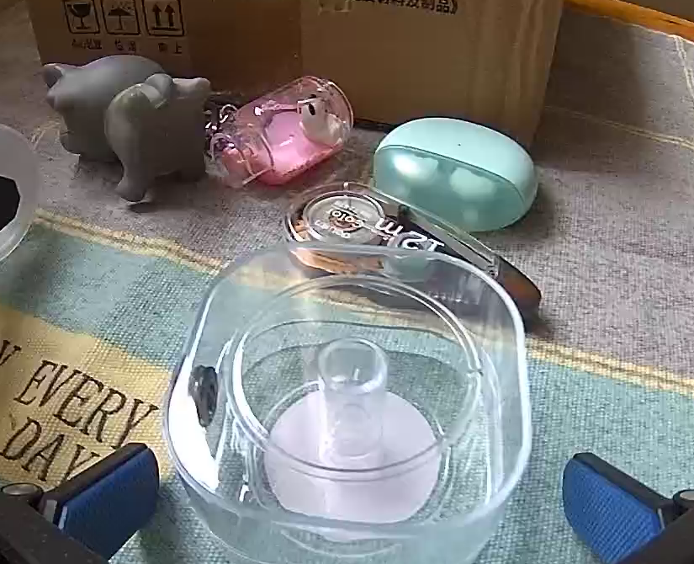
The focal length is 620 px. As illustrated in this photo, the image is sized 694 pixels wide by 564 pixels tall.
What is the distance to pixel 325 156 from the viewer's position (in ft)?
0.776

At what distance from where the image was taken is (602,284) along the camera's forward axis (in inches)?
7.94

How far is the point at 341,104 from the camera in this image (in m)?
0.234

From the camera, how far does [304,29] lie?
238 millimetres

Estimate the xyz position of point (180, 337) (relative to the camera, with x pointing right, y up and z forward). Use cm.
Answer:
(-5.0, -1.6, 18.5)

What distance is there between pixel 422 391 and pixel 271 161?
0.106 meters

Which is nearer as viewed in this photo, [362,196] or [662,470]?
[662,470]

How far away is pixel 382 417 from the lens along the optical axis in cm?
14.7

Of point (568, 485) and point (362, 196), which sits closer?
point (568, 485)

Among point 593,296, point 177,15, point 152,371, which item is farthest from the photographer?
point 177,15

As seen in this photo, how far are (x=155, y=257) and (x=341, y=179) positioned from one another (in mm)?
77

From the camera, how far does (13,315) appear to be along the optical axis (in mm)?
189

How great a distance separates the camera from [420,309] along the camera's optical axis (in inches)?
7.13

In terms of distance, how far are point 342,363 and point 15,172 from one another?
0.137 meters

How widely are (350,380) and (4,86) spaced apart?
280 mm

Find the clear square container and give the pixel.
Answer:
(351,432)

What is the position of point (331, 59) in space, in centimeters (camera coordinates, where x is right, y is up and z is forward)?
(-0.6, 9.0, 24.4)

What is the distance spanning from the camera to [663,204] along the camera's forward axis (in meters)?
0.233
